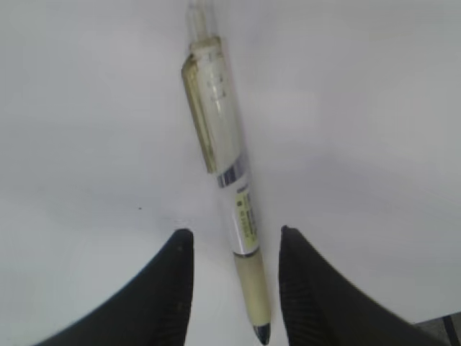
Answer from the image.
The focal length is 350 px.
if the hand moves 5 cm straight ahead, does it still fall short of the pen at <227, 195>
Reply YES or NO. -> NO
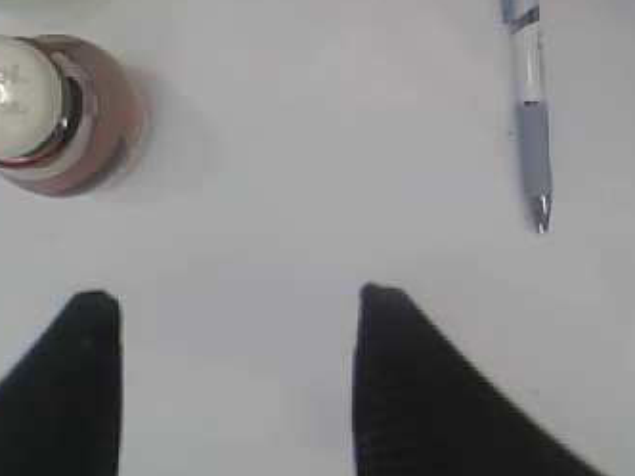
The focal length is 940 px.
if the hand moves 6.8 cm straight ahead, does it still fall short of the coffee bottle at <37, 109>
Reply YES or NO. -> YES
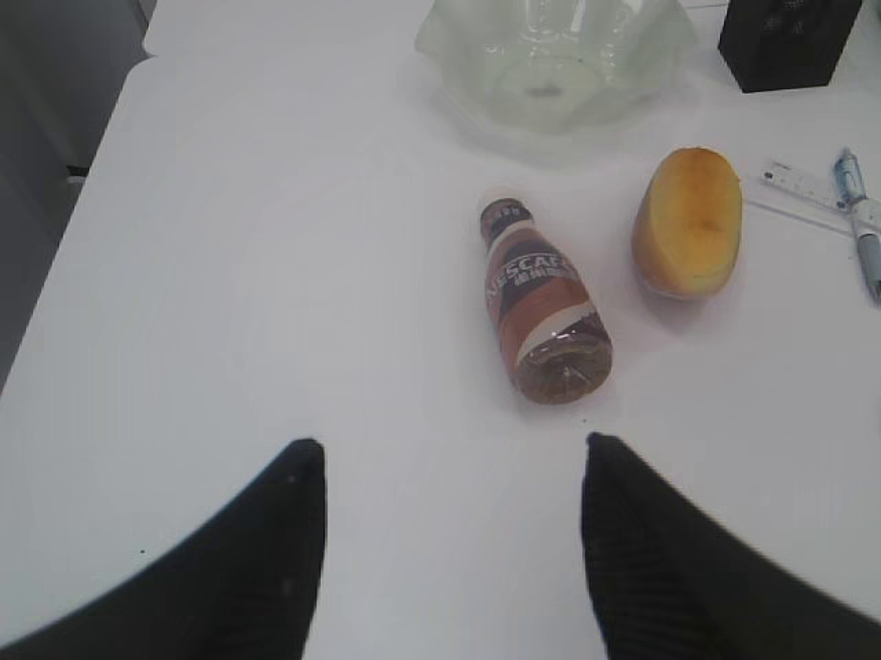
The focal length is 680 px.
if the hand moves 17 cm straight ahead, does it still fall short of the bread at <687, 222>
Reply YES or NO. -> YES
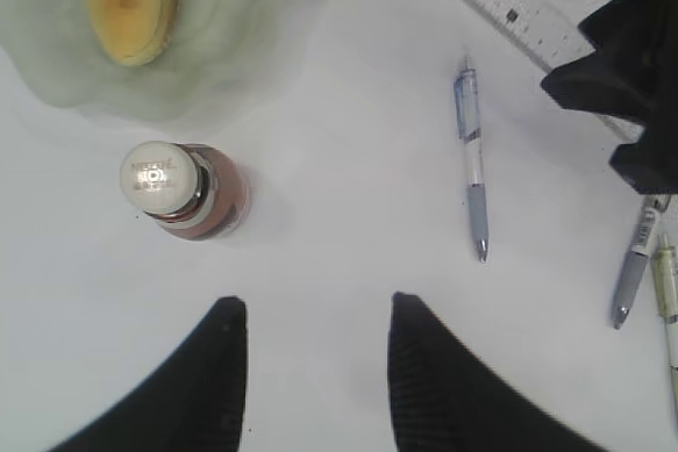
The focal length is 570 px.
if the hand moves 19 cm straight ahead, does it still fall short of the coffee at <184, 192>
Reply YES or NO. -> NO
